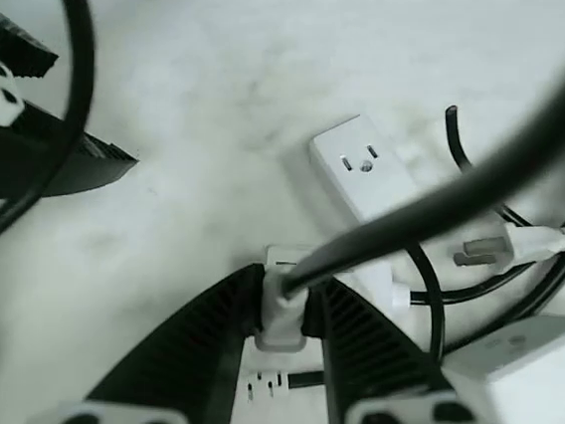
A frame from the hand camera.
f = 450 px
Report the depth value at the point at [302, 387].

about 6.5 inches

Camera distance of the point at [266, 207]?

about 7.7 inches

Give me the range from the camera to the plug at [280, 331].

about 5.0 inches

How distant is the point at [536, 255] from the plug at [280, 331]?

about 4.2 inches

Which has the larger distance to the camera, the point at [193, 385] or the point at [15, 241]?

the point at [15, 241]

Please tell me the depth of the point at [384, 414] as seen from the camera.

about 2.9 inches

